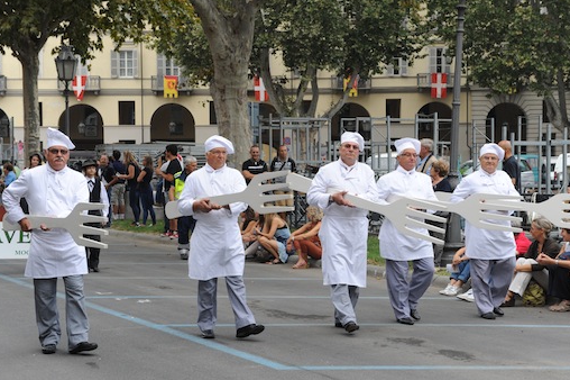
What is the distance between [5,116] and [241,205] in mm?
61700

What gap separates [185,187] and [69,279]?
57.5 inches

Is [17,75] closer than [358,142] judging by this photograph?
No

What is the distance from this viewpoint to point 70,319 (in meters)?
9.14

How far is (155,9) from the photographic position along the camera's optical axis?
2963 cm

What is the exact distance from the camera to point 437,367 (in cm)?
877

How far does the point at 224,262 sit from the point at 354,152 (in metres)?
1.74

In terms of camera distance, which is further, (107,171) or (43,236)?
(107,171)

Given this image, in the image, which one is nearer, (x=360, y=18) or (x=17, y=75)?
(x=360, y=18)

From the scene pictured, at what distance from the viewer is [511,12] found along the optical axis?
47.2m

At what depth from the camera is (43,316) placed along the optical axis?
9.22 meters

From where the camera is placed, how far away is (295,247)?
55.8 feet

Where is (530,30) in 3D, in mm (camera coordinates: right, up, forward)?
(10777, 6979, 46371)

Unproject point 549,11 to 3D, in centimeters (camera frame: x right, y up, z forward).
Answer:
(1176, 792, 4694)

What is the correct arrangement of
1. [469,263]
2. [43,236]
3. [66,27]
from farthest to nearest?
[66,27] → [469,263] → [43,236]

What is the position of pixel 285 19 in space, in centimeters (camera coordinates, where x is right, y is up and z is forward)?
(2, 755, 4702)

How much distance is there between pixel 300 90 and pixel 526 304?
126ft

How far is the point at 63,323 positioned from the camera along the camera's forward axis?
35.7ft

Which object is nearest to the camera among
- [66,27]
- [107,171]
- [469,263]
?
[469,263]

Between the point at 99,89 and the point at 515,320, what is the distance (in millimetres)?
57056

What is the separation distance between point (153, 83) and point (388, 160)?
4565 cm

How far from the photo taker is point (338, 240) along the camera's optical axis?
10371 mm

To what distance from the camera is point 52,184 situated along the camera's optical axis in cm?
930
